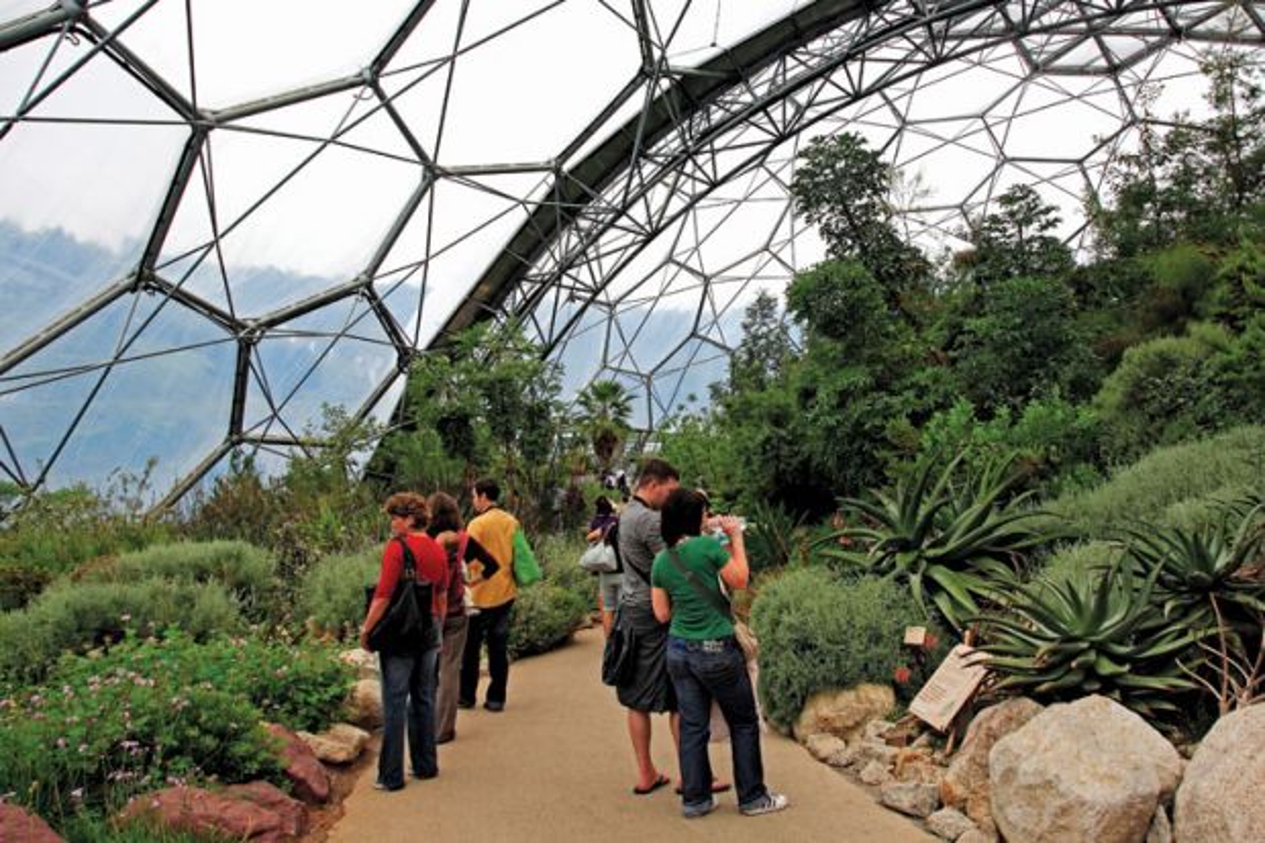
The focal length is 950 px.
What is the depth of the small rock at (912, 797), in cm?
499.4
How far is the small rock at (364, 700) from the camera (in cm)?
718.8
